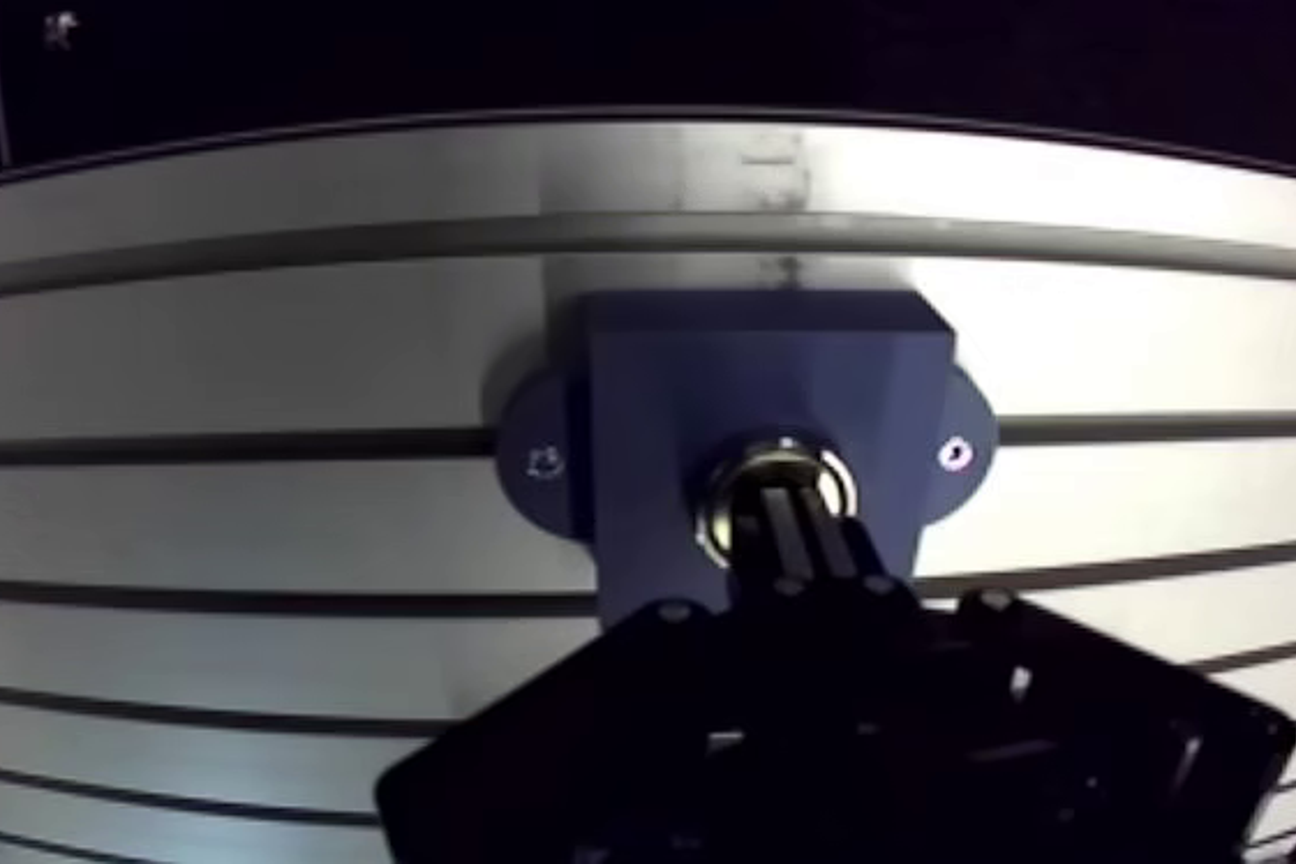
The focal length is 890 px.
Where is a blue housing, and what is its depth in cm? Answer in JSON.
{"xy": [751, 366], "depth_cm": 17.4}
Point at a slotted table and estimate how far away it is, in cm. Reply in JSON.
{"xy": [239, 343], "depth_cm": 19.3}
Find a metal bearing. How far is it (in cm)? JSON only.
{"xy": [777, 453], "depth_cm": 17.6}
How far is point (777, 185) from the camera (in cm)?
18.1
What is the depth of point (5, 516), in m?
0.214
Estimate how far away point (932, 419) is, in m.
0.181
